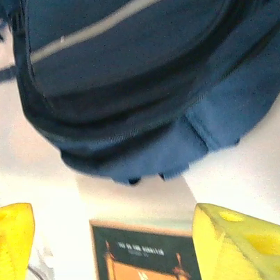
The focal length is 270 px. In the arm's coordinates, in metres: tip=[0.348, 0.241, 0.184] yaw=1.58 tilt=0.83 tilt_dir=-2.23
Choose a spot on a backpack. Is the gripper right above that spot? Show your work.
Backpack: at (132, 57)
Going straight down, the gripper lands at: (248, 163)
Error right in the image ≈ -0.070 m
Error up in the image ≈ 0.086 m
Image right, in the arm's axes = (cos(yaw), sin(yaw)) = (cos(1.58), sin(1.58)) = (-0.009, 1.000)
Image up, in the arm's axes = (-sin(yaw), cos(yaw)) = (-1.000, -0.009)
Move = error right × image right + error up × image up = -0.070 × (-0.009, 1.000) + 0.086 × (-1.000, -0.009) = (-0.085, -0.071) m
Target = tip + move = (0.348, 0.241) + (-0.085, -0.071) = (0.263, 0.170) m
Length of the move = √((-0.085)² + (-0.071)²) = 0.111 m
Lined up (within 0.02 m)? 0.111 ≥ 0.02, so no
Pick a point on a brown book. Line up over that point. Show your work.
Brown book: at (142, 258)
Going straight down, the gripper lands at: (248, 163)
Error right in the image ≈ -0.096 m
Error up in the image ≈ -0.104 m
Image right, in the arm's axes = (cos(yaw), sin(yaw)) = (cos(1.58), sin(1.58)) = (-0.009, 1.000)
Image up, in the arm's axes = (-sin(yaw), cos(yaw)) = (-1.000, -0.009)
Move = error right × image right + error up × image up = -0.096 × (-0.009, 1.000) + (-0.104) × (-1.000, -0.009) = (0.105, -0.095) m
Target = tip + move = (0.348, 0.241) + (0.105, -0.095) = (0.453, 0.146) m
Length of the move = √(0.105² + (-0.095)²) = 0.142 m
Lined up to begin with (within 0.02 m)? 0.142 ≥ 0.02, so no
